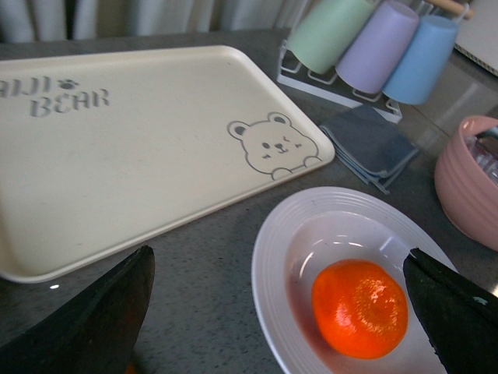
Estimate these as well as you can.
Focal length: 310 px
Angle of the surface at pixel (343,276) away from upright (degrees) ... 51°
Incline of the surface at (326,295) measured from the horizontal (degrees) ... 64°
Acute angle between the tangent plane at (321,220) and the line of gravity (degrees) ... 52°
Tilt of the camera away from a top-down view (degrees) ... 43°
